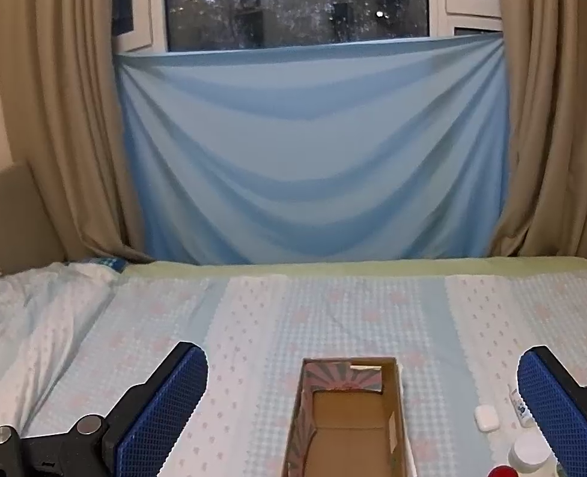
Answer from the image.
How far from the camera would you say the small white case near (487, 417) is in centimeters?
53.7

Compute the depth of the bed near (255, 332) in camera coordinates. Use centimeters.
86.2

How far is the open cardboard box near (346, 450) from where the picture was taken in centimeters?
54.9

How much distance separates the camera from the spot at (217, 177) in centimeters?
117.4

